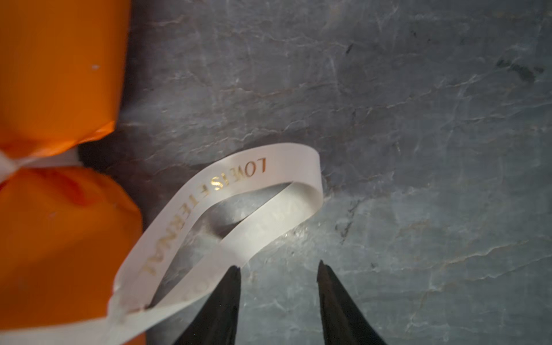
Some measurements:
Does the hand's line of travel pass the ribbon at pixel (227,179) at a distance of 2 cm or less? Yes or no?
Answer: No
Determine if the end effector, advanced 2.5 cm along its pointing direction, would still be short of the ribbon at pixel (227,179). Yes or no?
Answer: Yes
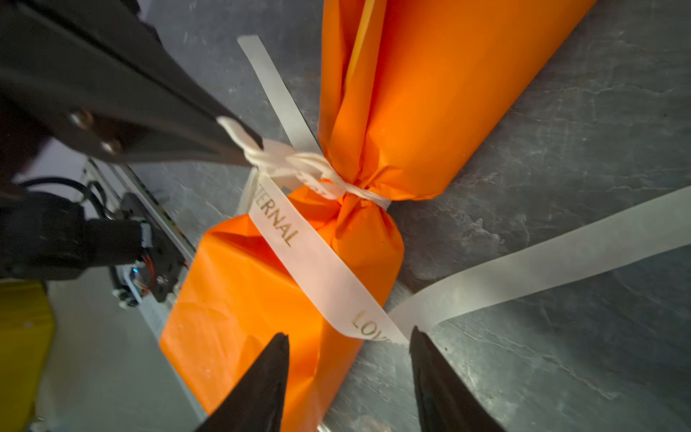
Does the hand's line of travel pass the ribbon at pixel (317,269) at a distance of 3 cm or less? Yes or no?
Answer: Yes
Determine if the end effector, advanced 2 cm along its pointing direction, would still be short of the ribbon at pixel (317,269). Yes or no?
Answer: Yes
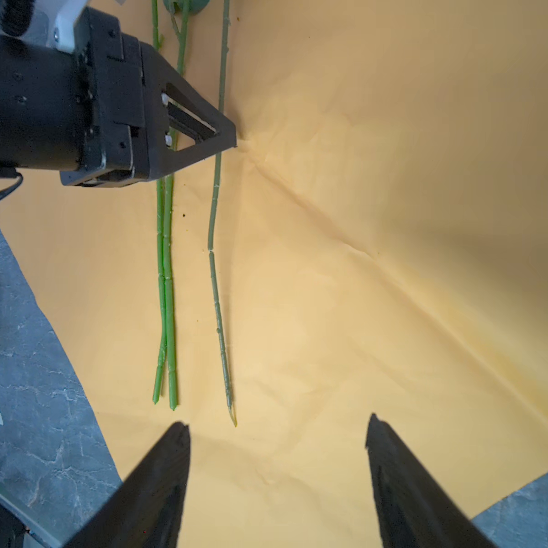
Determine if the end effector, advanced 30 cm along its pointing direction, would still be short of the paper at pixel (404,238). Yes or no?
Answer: No
